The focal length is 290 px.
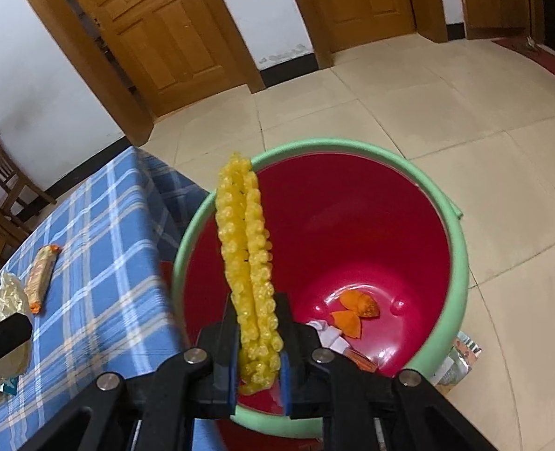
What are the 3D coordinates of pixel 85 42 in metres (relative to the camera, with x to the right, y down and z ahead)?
(-1.193, -1.188, 1.233)

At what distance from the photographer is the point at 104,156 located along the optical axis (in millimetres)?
1800

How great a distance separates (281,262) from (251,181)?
0.274 m

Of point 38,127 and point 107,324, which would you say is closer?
point 107,324

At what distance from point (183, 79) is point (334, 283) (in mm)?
1889

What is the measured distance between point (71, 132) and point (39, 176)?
23.26 inches

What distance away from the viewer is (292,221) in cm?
33.8

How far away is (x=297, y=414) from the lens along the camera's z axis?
6.6 cm

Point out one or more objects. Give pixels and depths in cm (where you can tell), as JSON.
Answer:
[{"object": "yellow foam net", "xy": [247, 260]}, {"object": "bin", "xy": [458, 278], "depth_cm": 14.2}]

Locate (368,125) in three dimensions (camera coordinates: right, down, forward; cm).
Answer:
(39.1, -42.0, 111.9)

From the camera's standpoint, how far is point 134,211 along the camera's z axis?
27.9 cm

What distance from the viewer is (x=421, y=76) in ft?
4.066

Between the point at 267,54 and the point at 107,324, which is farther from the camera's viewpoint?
the point at 267,54

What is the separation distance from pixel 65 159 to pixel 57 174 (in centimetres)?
19.8

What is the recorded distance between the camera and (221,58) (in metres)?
1.635

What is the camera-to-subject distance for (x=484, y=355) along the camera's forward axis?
494 mm

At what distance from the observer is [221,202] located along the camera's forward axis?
0.104m

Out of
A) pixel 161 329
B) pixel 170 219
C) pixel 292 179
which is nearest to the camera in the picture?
pixel 161 329
